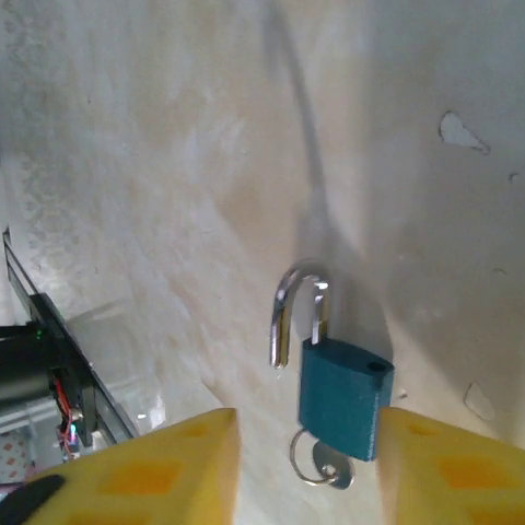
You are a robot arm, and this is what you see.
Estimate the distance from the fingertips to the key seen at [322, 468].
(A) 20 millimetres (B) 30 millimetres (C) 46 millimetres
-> (C)
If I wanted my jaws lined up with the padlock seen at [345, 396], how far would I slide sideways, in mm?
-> 9 millimetres right
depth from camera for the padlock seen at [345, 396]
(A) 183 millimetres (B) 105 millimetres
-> (B)
